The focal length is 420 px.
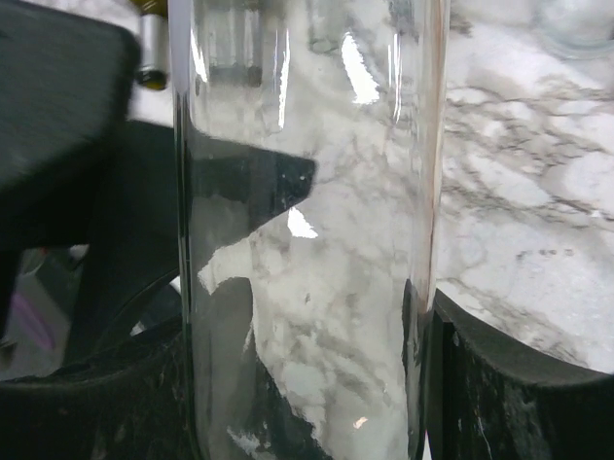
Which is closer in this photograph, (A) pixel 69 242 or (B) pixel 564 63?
(A) pixel 69 242

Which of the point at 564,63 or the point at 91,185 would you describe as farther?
the point at 564,63

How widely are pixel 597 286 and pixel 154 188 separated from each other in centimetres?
33.1

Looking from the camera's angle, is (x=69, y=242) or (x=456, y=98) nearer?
(x=69, y=242)

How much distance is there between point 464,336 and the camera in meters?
0.087

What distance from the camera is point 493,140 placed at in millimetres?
352

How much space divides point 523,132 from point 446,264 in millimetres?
129

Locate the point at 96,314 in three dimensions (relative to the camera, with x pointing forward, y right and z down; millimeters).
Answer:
(153, -73, 30)

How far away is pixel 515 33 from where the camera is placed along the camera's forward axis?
353mm

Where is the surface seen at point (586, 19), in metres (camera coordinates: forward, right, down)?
(0.329, 0.232, -0.175)

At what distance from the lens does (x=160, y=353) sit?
84mm

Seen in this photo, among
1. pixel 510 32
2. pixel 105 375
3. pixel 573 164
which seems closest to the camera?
pixel 105 375

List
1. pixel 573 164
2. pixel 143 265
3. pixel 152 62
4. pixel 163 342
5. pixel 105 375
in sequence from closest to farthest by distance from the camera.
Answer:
pixel 105 375
pixel 163 342
pixel 143 265
pixel 573 164
pixel 152 62

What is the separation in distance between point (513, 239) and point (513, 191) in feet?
0.135

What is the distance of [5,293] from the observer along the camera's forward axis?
14.1 centimetres

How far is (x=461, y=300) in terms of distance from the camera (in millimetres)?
352

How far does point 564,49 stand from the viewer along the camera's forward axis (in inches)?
13.05

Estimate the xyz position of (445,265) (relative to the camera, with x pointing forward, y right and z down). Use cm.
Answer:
(35.9, 12.1, 3.1)

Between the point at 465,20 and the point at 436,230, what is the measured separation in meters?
0.193

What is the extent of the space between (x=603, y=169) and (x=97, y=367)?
14.67 inches

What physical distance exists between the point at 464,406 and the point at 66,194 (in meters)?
0.131

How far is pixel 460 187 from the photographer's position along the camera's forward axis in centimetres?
36.0

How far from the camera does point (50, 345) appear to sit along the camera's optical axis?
0.523 m
